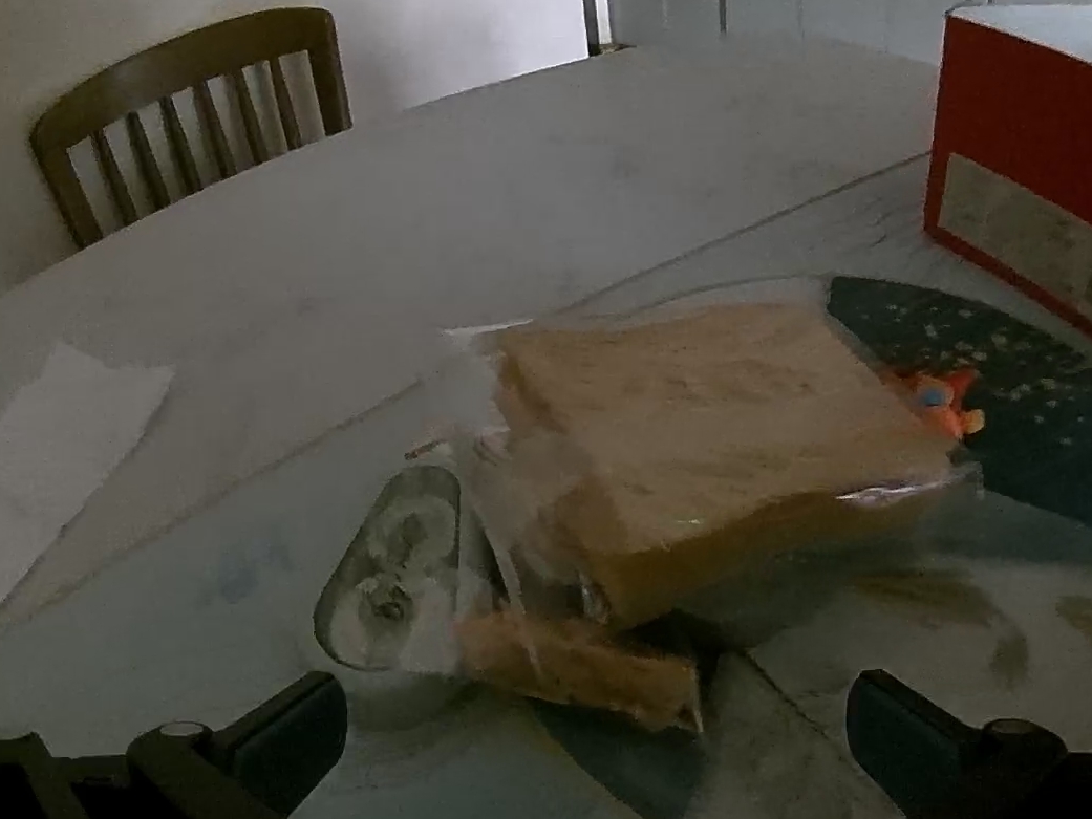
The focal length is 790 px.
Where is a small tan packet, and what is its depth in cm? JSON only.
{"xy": [586, 669], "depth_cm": 16.9}
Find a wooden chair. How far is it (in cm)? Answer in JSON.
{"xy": [188, 108], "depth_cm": 89.8}
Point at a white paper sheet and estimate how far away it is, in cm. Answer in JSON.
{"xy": [9, 507], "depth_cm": 24.8}
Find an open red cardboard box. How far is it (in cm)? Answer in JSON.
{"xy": [1079, 160], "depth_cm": 23.7}
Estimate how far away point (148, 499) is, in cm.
24.4
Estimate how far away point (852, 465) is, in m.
0.175
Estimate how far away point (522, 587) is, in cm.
17.3
